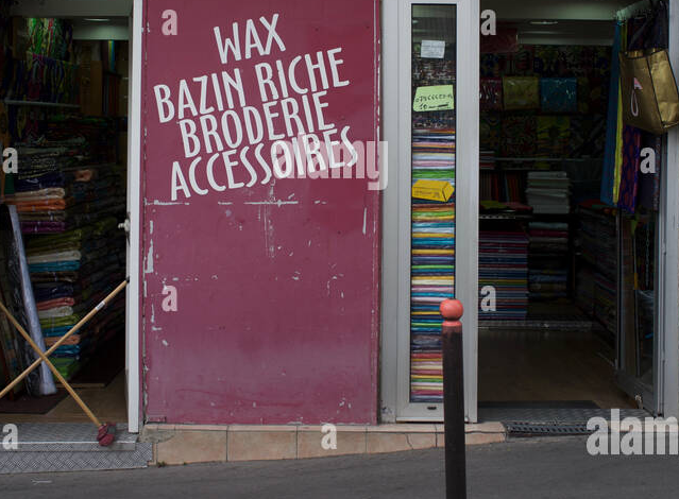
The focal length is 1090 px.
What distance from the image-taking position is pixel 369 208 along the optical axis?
21.8ft

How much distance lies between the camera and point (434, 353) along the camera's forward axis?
6915 millimetres

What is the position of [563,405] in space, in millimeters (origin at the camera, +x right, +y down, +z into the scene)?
(1528, 1059, 7473)

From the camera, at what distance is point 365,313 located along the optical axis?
670cm

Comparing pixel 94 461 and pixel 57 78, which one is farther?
pixel 57 78

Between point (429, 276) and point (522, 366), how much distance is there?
2055mm

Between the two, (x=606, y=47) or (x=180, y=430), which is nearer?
(x=180, y=430)

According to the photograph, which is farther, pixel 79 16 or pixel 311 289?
pixel 79 16

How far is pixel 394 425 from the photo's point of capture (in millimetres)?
6843

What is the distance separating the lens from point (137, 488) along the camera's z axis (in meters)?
6.25

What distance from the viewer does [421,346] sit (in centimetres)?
692

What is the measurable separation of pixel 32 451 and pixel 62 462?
8.6 inches

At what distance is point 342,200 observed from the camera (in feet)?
21.8

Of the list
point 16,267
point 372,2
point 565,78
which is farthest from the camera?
point 565,78

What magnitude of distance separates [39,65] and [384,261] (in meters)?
3.19

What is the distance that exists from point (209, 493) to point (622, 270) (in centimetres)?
355

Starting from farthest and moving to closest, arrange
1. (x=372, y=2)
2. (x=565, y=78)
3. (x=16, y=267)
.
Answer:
(x=565, y=78) → (x=16, y=267) → (x=372, y=2)

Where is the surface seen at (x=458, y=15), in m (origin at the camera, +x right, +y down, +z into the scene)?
(0.73, -1.45, 6.68)

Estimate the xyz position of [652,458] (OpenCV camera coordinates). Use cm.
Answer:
(185, 123, 648)

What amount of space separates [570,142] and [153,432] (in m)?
5.58

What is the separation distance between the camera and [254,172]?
6.66m

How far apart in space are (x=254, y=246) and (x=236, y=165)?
1.69ft

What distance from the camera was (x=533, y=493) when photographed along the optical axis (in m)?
5.86
